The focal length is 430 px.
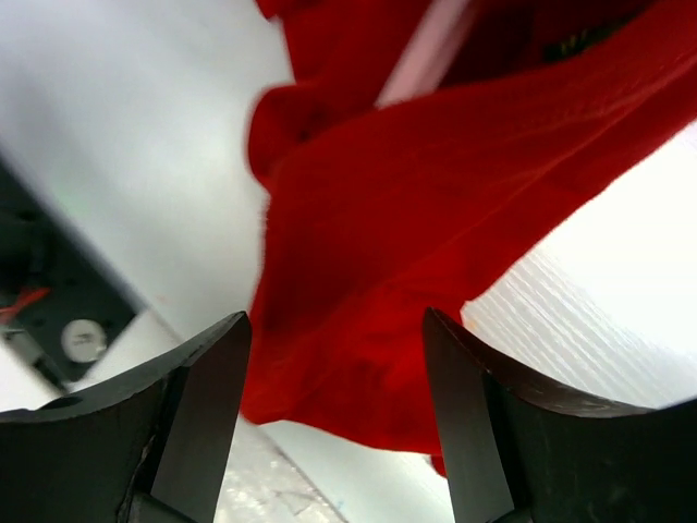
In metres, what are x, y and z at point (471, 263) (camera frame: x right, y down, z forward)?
(0.065, -0.001, 0.233)

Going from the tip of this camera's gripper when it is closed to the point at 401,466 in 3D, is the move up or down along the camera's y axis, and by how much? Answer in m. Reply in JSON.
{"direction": "down", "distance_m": 0.105}

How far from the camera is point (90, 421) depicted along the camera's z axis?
2.37 inches

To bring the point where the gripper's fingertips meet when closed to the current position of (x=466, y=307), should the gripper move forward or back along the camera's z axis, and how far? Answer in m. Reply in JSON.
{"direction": "forward", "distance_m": 0.105}

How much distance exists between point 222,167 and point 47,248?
141 mm

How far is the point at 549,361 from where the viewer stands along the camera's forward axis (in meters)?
0.246

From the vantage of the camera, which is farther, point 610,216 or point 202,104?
point 202,104

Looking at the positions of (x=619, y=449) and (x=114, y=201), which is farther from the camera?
(x=114, y=201)

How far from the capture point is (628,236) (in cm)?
23.7

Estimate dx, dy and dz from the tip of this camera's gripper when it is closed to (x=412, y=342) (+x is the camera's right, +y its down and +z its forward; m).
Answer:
(0.040, 0.025, 0.096)

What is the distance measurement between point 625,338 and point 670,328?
0.077 feet

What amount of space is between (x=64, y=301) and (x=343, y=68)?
24.5 centimetres

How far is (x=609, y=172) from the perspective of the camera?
216 millimetres

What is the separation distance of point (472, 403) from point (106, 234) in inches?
11.39

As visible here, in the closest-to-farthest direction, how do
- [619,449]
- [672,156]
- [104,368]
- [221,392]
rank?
[619,449]
[221,392]
[672,156]
[104,368]

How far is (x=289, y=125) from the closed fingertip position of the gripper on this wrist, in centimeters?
14.6

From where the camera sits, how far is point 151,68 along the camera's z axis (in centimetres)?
28.7

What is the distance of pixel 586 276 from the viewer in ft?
0.793

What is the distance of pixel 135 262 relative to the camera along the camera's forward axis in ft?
0.962

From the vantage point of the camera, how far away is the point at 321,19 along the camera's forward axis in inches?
9.66

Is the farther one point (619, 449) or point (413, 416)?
point (413, 416)

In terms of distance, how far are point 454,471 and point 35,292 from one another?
1.039 feet

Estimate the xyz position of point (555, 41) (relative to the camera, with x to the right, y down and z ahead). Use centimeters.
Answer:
(10.2, -11.0, 21.0)

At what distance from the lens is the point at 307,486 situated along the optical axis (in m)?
0.275

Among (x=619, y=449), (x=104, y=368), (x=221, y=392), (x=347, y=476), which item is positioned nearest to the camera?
(x=619, y=449)

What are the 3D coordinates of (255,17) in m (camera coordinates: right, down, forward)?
(-0.061, -0.158, 0.273)

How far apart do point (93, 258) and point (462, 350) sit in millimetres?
285
